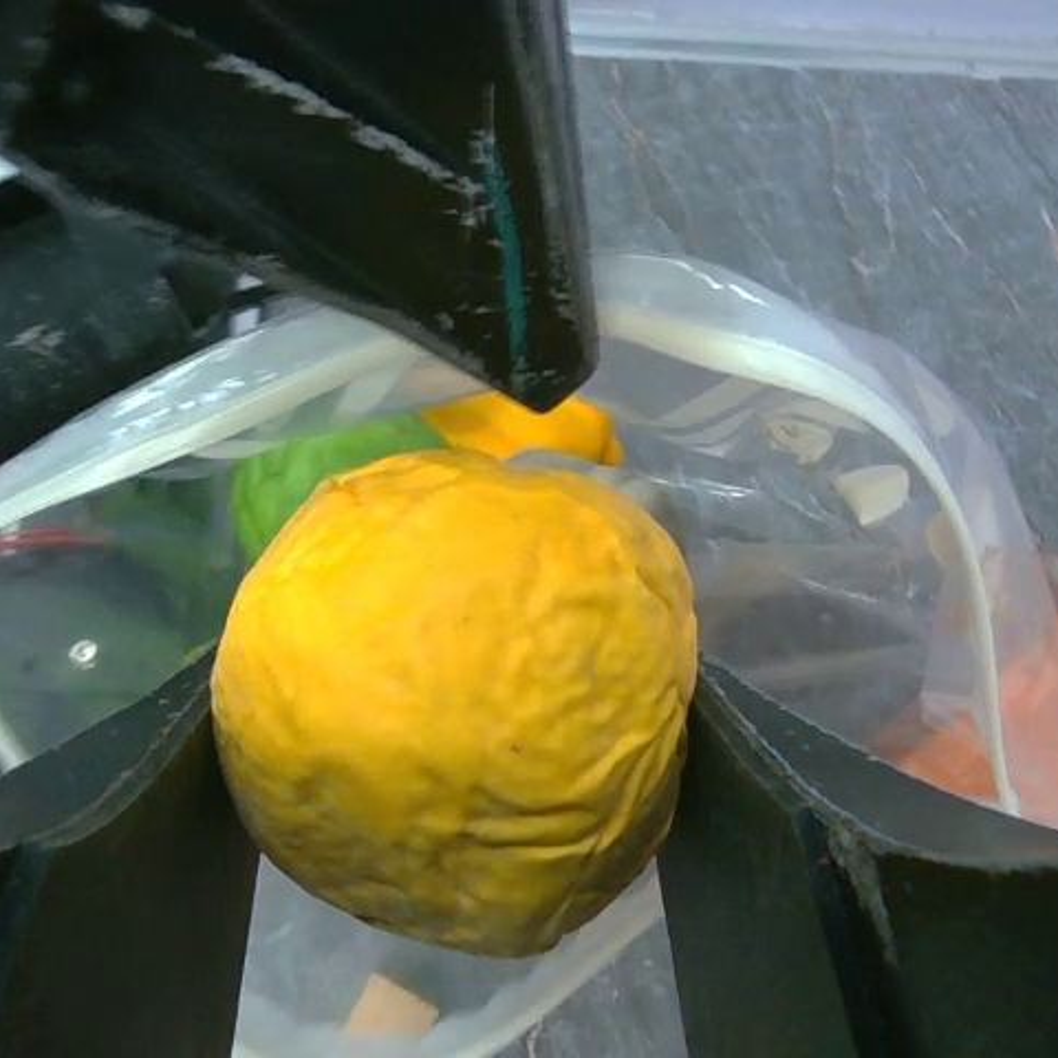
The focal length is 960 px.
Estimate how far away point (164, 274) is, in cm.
25.8
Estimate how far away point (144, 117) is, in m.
0.105
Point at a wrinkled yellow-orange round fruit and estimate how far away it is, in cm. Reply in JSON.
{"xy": [455, 695], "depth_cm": 8.9}
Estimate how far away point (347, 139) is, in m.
0.107
